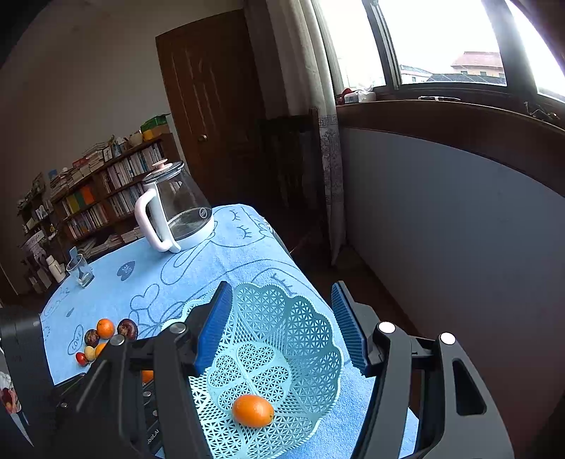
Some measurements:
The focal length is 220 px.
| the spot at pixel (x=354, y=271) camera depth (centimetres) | 117.0 |
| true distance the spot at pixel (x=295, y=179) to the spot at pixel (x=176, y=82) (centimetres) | 139.9 |
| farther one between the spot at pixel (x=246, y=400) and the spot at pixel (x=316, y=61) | spot at pixel (x=316, y=61) |
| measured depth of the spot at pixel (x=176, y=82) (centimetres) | 138.8 |
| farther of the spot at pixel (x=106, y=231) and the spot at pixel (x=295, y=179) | spot at pixel (x=106, y=231) |
